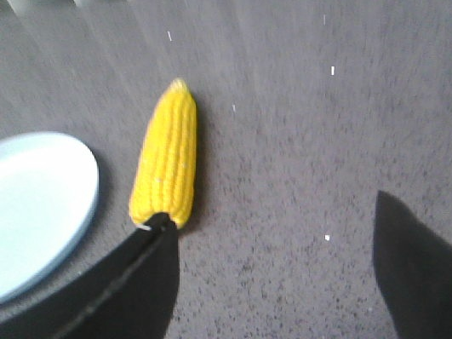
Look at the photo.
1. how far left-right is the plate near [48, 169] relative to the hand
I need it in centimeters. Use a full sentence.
For the fingers to line up with the plate, the hand should shift 23.0 centimeters left.
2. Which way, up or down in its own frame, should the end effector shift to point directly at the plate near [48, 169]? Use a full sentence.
To aim directly at the plate near [48, 169], the end effector must shift, in its own frame, down.
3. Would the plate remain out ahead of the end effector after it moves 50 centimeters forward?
No.
